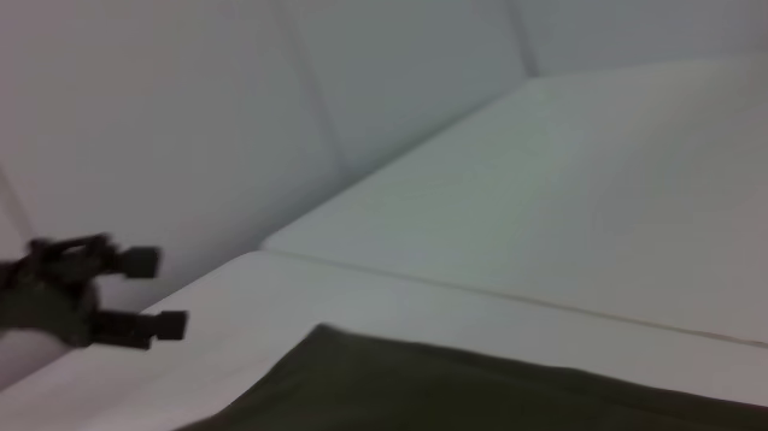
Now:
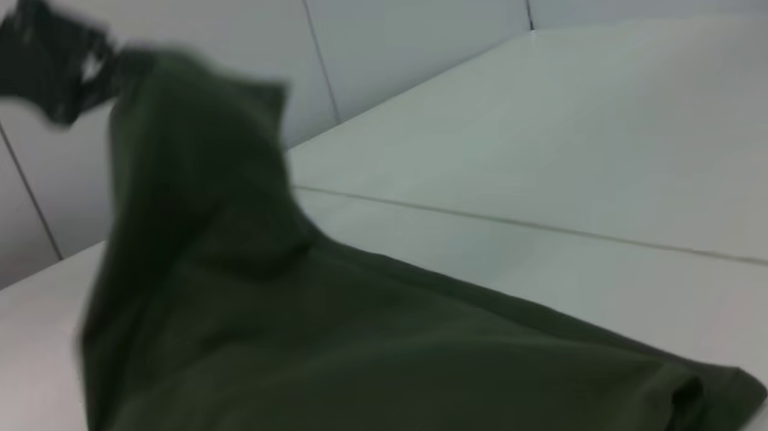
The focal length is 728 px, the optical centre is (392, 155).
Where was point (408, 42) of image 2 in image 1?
[413, 100]
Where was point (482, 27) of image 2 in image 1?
[486, 79]
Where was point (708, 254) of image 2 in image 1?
[714, 336]
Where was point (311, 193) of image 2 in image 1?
[322, 266]
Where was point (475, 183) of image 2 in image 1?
[482, 254]
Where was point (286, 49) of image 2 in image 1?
[292, 118]
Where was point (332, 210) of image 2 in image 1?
[342, 286]
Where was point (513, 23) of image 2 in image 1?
[516, 73]
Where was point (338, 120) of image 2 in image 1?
[347, 183]
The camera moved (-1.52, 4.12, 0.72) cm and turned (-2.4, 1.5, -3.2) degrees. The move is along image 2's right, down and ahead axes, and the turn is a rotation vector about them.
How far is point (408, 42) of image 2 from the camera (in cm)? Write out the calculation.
Same point in image 1: (413, 100)
Lens distortion: small
Without the rotation = (413, 100) rotated by (2.4, -1.5, 3.2) degrees = (398, 70)
Shift in y = 70 - 42 = 28 px
Pixels from centre = 70 - 155 = -85 px
Depth = (focal length · move down - pixels from centre · move ahead) / shift = (728 · 4.12 - (-85) · 0.72) / 28 = (2999.36 - (-61.2)) / 28 = 3060.56 / 28 = 109.3 cm
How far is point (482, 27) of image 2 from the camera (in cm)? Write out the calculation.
Same point in image 1: (486, 79)
Lens distortion: small
Without the rotation = (486, 79) rotated by (2.4, -1.5, 3.2) degrees = (472, 53)
Shift in y = 53 - 27 = 26 px
Pixels from centre = 53 - 155 = -102 px
Depth = (focal length · move down - pixels from centre · move ahead) / shift = (728 · 4.12 - (-102) · 0.72) / 26 = (2999.36 - (-73.44)) / 26 = 3072.8 / 26 = 118.2 cm
